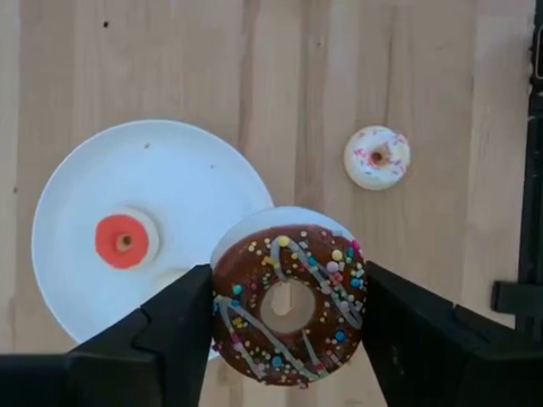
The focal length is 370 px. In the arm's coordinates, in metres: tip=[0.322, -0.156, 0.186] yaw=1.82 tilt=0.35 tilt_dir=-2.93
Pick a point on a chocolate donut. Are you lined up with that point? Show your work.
Chocolate donut: pixel (304, 254)
Spot straight below the gripper: (280, 271)
Error right in the picture ~ 0.004 m
Error up in the picture ~ 0.007 m
Picture right, in the arm's axes = (cos(yaw), sin(yaw)) = (cos(1.82), sin(1.82)) = (-0.247, 0.969)
Picture up, in the arm's axes = (-sin(yaw), cos(yaw)) = (-0.969, -0.247)
Move = error right * picture right + error up * picture up = 0.004 * (-0.247, 0.969) + 0.007 * (-0.969, -0.247) = (-0.008, 0.002) m
Target = tip + move = (0.322, -0.156) + (-0.008, 0.002) = (0.314, -0.154) m
Length of the move = sqrt((-0.008)**2 + 0.002**2) = 0.008 m
Lined up (within 0.02 m)? 0.008 < 0.02, so yes
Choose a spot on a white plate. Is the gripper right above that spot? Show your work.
White plate: pixel (154, 165)
Spot straight below the gripper: (280, 271)
Error right in the picture ~ -0.082 m
Error up in the picture ~ 0.053 m
Picture right, in the arm's axes = (cos(yaw), sin(yaw)) = (cos(1.82), sin(1.82)) = (-0.247, 0.969)
Picture up, in the arm's axes = (-sin(yaw), cos(yaw)) = (-0.969, -0.247)
Move = error right * picture right + error up * picture up = -0.082 * (-0.247, 0.969) + 0.053 * (-0.969, -0.247) = (-0.031, -0.093) m
Target = tip + move = (0.322, -0.156) + (-0.031, -0.093) = (0.291, -0.249) m
Length of the move = sqrt((-0.031)**2 + (-0.093)**2) = 0.098 m
Lined up (within 0.02 m)? 0.098 >= 0.02, so no
